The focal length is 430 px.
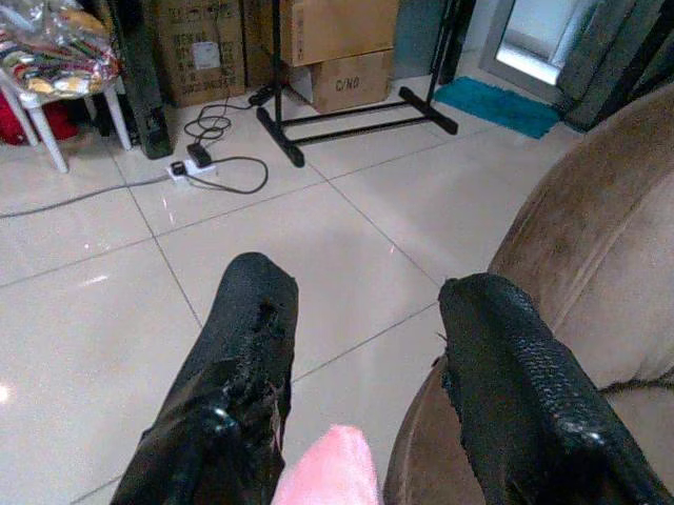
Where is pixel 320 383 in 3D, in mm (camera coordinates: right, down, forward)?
(-38, 275, 873)

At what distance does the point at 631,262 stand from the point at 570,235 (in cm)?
5.3

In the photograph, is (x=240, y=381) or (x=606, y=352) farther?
(x=606, y=352)

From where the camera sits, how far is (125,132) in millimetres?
1331

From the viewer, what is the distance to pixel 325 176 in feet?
4.425

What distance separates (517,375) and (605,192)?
37.7 centimetres

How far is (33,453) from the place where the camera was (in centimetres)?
75.3

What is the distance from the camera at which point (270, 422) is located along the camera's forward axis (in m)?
0.061

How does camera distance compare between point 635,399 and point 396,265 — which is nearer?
point 635,399

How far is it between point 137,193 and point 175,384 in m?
1.311

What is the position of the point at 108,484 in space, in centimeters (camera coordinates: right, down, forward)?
(-39.2, 40.2, 72.6)

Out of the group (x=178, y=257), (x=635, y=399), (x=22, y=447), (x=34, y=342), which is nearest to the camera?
(x=635, y=399)

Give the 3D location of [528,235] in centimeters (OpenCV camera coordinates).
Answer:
(17.7, -1.3, 40.0)

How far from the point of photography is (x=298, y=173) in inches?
53.20

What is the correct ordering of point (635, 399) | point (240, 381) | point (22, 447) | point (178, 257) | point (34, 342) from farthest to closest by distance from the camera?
point (178, 257), point (34, 342), point (22, 447), point (635, 399), point (240, 381)

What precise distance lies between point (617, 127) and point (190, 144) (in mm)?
1151

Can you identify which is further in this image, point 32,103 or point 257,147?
point 257,147

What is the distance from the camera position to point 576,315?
1.249ft

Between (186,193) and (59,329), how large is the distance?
0.500 metres

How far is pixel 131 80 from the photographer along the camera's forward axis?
1.198 m

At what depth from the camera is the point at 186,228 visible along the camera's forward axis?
1.147 metres

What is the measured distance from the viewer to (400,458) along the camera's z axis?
0.469 metres
